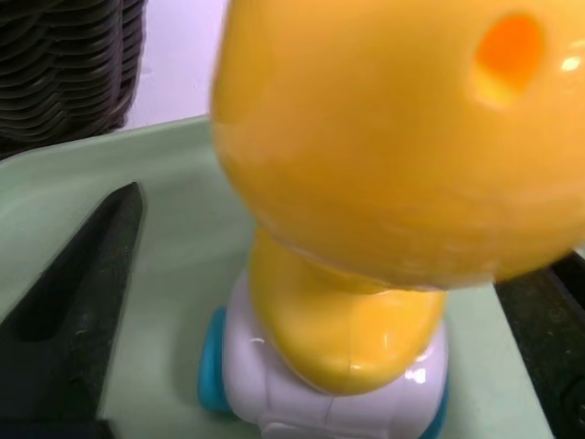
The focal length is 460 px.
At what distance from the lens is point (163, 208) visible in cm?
15.6

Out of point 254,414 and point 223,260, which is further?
point 223,260

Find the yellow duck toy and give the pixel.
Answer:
[453,118]

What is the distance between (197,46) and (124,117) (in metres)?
0.053

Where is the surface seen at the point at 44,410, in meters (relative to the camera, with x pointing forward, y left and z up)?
(0.064, 0.036, -0.027)

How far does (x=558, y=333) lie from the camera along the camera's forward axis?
3.48 inches

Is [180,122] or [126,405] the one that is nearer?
[126,405]

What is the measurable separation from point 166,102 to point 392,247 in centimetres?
15.0

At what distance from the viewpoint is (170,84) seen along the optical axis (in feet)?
0.612

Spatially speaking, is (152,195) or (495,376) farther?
(152,195)

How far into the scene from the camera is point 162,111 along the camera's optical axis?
7.05 inches

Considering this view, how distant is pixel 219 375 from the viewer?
11.1 centimetres

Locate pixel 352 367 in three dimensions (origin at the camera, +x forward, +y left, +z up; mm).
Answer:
(87, -11, -28)

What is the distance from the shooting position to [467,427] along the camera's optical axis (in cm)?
12.8

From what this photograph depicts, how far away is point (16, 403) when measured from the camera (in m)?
0.062

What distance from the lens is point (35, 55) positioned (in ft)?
0.352

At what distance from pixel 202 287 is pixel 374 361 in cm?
7.0
